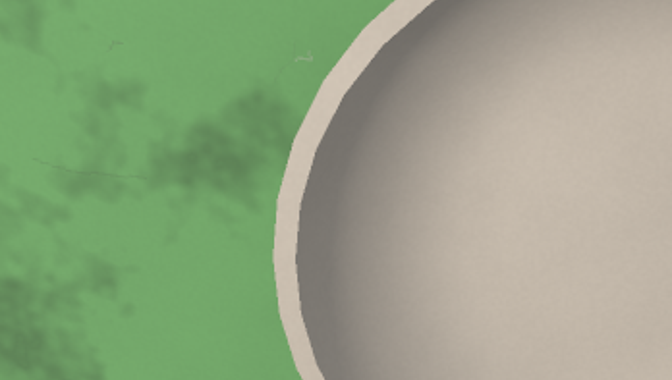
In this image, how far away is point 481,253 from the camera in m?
0.15

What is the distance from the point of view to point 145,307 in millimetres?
168

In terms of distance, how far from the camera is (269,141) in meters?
0.15

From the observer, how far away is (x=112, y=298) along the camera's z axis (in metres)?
0.17

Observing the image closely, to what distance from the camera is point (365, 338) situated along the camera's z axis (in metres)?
0.15
